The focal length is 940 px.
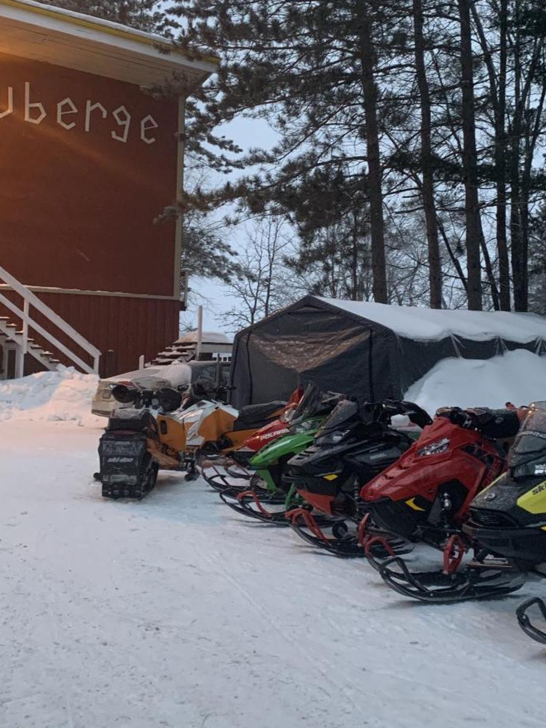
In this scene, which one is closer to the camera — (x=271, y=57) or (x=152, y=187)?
(x=271, y=57)

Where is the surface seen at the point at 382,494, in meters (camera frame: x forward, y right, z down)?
(5.23, 0.61, 0.71)

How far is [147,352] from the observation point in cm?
2044

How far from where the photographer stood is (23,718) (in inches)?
127

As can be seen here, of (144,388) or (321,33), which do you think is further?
(321,33)

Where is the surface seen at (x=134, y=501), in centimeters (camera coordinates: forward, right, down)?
(755, -109, 107)

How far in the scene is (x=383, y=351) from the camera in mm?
11643

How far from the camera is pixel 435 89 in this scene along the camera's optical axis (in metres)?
16.7

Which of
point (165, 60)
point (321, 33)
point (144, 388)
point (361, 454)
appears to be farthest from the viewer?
point (165, 60)

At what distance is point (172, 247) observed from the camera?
20.9m

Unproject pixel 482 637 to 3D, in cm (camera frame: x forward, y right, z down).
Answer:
(423, 93, 120)

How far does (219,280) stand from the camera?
34.6 metres

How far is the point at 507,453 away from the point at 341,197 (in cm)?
1236

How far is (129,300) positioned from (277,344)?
7731 millimetres

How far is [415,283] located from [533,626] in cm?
3133

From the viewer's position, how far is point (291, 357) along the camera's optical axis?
12.8m

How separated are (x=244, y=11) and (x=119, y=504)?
12.2m

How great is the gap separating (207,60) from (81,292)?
5.40 meters

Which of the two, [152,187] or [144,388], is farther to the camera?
[152,187]

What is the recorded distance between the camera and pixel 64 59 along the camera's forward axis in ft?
62.7

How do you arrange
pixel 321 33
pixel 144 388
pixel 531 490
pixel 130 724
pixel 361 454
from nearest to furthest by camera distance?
pixel 130 724 < pixel 531 490 < pixel 361 454 < pixel 144 388 < pixel 321 33

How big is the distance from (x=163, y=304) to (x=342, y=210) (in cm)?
538

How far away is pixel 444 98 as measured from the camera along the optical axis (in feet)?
55.1
